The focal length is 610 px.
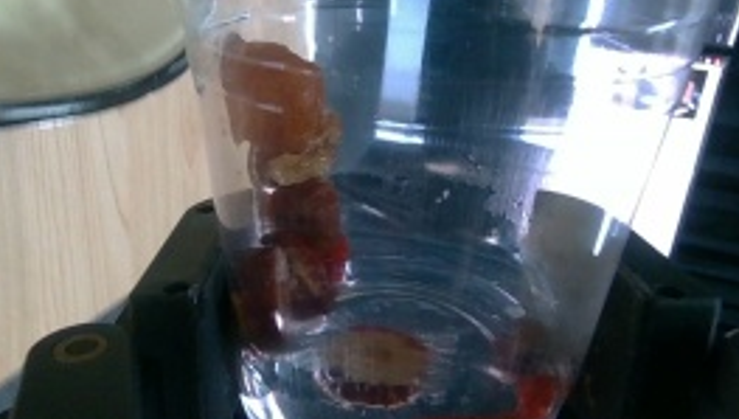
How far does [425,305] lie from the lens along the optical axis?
0.072 metres

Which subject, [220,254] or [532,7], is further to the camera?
[220,254]

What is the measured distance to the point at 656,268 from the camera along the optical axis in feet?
0.258

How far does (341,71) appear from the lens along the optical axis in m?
0.061

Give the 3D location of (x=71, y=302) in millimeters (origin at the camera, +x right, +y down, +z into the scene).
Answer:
(-149, 46, 295)

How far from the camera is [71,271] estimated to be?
290mm

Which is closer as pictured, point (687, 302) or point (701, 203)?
point (687, 302)

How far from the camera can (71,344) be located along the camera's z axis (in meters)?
0.066

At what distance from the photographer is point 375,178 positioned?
66 mm

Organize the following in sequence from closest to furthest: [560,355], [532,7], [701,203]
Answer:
[532,7], [560,355], [701,203]

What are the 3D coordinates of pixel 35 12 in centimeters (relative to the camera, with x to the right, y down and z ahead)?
(-6.4, -3.8, 11.3)

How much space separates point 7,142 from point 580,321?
0.239m

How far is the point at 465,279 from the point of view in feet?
0.232

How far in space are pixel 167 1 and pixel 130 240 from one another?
23.1 centimetres

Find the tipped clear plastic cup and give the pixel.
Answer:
(411, 158)

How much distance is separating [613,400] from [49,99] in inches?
3.62

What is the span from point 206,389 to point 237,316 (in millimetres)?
11

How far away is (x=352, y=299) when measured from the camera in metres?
0.072
